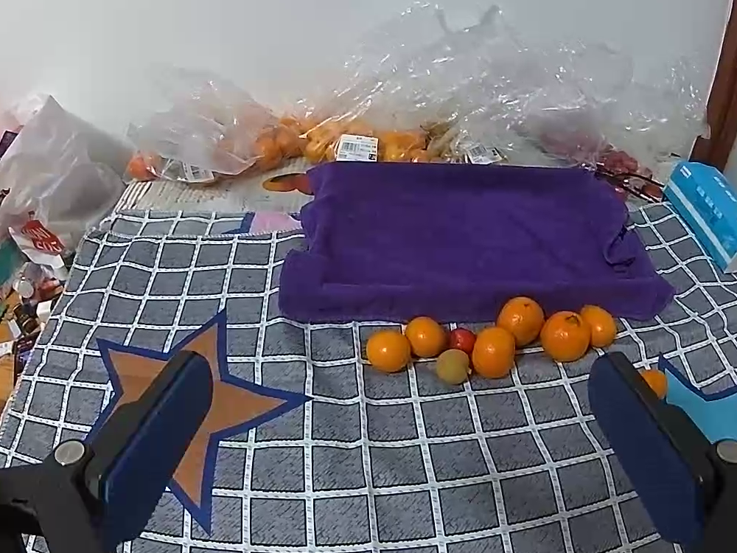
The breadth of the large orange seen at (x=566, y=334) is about 4.1 centimetres.
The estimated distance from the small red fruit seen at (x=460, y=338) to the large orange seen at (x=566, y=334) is 8.8 centimetres.
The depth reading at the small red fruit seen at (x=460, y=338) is 35.9 centimetres.
